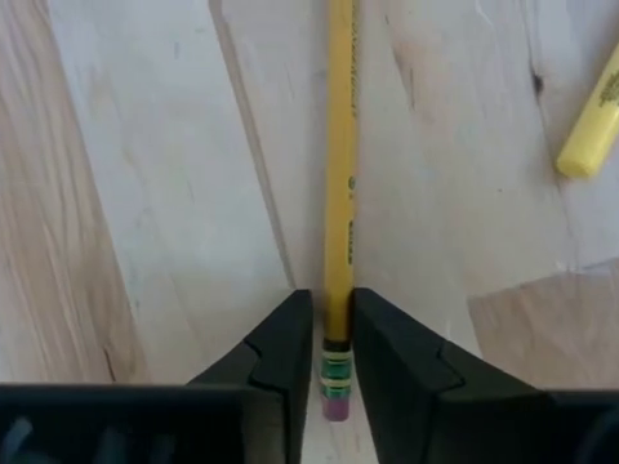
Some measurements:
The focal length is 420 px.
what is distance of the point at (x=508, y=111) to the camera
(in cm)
10.9 centimetres
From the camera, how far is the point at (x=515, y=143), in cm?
10.9 centimetres
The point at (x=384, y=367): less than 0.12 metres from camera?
yes
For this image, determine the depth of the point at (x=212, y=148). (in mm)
111 millimetres
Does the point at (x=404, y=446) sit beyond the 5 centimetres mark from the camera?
yes
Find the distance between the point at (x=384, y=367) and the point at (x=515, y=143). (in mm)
69 millimetres
